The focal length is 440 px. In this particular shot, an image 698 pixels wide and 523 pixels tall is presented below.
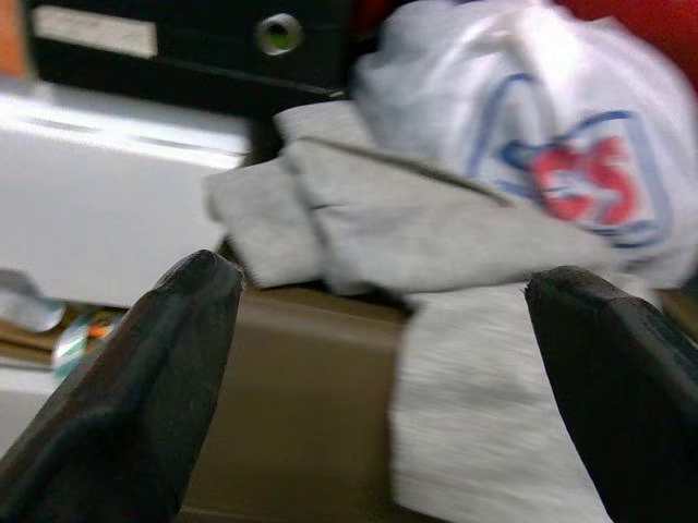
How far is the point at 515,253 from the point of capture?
0.240m

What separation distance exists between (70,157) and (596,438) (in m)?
0.348

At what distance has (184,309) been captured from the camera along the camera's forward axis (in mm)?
71

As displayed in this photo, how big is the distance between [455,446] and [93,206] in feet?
0.990

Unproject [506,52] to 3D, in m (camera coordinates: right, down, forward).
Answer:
(0.109, -0.139, 0.299)

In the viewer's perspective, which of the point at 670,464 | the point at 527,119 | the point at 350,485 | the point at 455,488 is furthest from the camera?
the point at 527,119

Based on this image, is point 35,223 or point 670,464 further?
point 35,223

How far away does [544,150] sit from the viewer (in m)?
0.295

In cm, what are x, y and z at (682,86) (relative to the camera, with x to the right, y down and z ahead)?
(27.3, -13.9, 36.0)

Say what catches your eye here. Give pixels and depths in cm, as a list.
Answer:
- grey cloth (435, 239): 23.5 cm
- white bag (556, 151): 29.4 cm

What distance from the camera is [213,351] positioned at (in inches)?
3.33

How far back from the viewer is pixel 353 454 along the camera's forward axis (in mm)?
227

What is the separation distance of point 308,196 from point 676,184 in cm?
28.4

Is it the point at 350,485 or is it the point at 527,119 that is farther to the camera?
the point at 527,119

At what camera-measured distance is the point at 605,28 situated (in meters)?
0.344

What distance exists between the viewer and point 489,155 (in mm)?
311

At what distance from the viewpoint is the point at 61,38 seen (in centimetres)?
28.0

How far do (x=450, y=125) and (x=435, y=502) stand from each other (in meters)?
0.229
